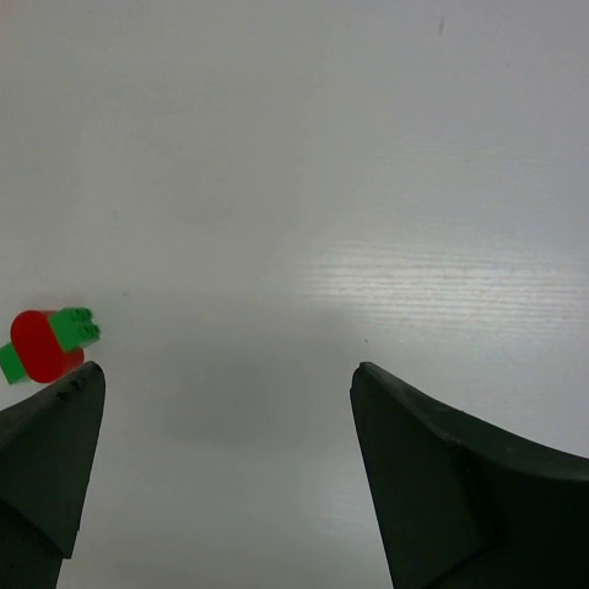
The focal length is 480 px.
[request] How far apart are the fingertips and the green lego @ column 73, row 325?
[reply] ~270 millimetres
